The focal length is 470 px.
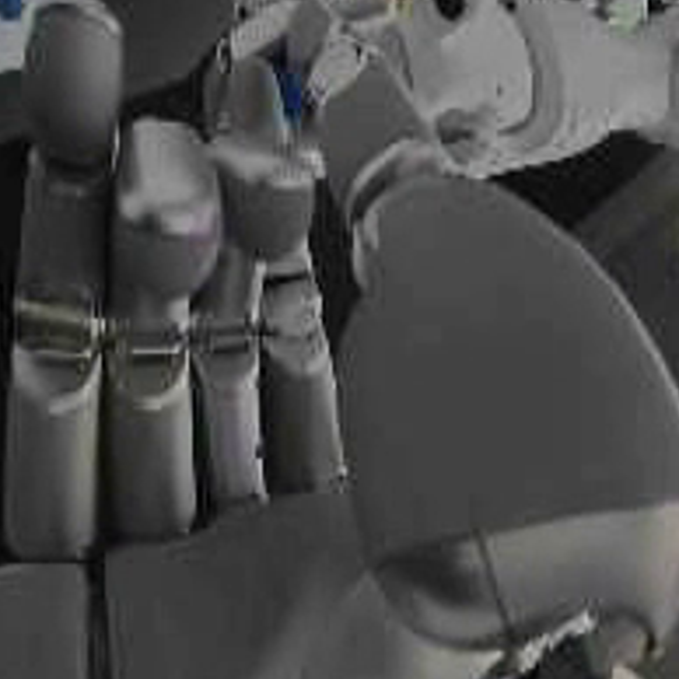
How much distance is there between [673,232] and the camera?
2.285 meters

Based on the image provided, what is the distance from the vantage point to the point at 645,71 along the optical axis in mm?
284

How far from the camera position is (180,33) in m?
0.532

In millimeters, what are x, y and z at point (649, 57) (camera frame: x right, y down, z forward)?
(239, -160, 282)

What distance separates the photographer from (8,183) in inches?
26.50

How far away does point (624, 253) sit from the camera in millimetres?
2514

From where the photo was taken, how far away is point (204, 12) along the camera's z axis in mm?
545

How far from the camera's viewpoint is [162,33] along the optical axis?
492 mm

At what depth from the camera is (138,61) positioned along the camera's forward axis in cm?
50.2

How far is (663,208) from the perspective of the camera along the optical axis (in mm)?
2436
